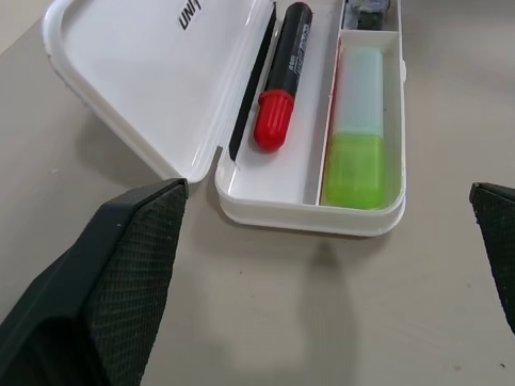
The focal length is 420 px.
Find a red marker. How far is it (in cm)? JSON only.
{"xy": [275, 100], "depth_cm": 22.1}
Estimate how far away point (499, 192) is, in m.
0.09
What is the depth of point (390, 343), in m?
0.16
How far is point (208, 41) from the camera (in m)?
0.22
